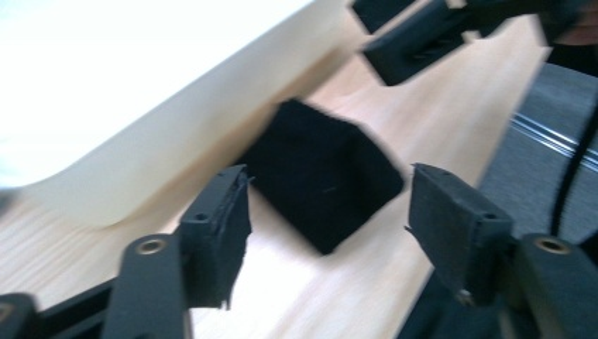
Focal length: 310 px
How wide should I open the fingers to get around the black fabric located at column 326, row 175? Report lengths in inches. 3.9 in, roughly.
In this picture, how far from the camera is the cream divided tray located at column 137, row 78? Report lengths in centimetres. Estimated at 27.6 cm.
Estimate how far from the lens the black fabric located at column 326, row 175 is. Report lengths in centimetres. Maybe 20.8 cm.
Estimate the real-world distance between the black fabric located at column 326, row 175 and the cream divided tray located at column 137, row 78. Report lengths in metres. Best guess: 0.199 m.
